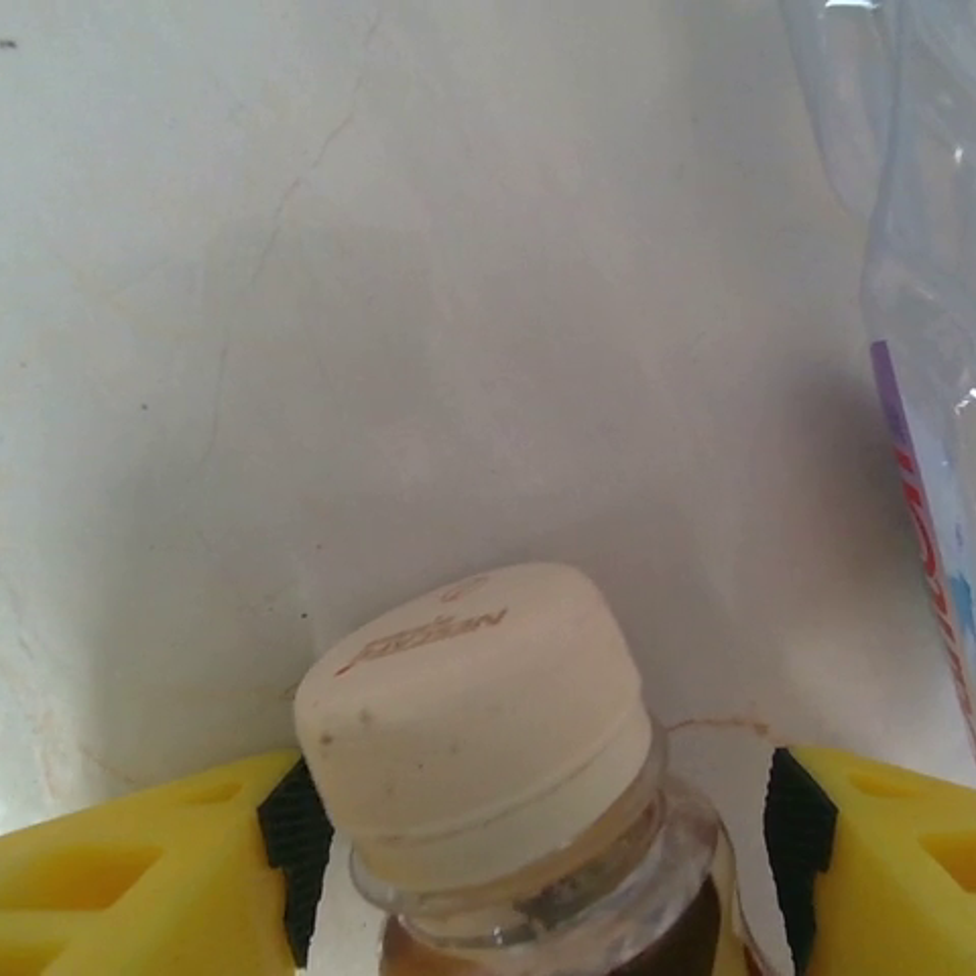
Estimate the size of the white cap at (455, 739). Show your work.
Real span ≈ 3.2 cm
Edge pixels: (326, 804), (628, 653)
Span in the image = √((628 - 326)² + (804 - 653)²) = 338 px
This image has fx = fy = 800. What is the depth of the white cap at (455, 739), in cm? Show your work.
Depth = focal length · real span / span in the image = 800 · 3.2 / 338 = 7.6 cm
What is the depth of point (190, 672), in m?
0.086
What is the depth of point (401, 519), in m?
0.090
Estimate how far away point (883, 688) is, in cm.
11.4
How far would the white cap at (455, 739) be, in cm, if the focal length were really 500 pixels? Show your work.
Depth = focal length · real span / span in the image = 500 · 3.2 / 338 = 4.7 cm
